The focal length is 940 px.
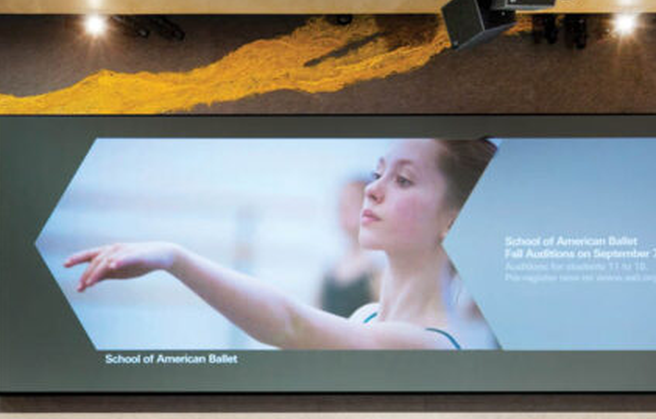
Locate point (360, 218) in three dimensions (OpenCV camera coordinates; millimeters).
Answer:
(410, 130, 11905)

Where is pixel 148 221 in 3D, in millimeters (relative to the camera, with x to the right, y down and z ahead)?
(-2248, 168, 11831)

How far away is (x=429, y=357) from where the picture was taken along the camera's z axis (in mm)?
11663

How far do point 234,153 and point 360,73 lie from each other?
6.24 feet

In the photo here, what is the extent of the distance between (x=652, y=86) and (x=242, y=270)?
227 inches

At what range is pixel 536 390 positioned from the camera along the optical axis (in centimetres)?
1165

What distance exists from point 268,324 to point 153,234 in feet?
6.04

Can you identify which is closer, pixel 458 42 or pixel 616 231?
pixel 458 42

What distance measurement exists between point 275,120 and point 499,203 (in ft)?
9.91

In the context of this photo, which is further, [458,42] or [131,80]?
[131,80]

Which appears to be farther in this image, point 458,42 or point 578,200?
point 578,200

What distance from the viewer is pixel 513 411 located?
462 inches

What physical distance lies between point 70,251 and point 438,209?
4630 mm

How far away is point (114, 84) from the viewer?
12.1 metres

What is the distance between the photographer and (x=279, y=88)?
1218 cm

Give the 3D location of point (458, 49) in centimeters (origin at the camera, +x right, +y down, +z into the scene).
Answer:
(139, -168, 1019)

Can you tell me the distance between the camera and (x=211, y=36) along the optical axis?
1229 centimetres

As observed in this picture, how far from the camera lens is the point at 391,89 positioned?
12.2m

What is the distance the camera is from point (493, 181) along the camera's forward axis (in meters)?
12.0

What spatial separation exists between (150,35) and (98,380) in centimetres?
442

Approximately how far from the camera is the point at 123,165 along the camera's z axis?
11.9 metres
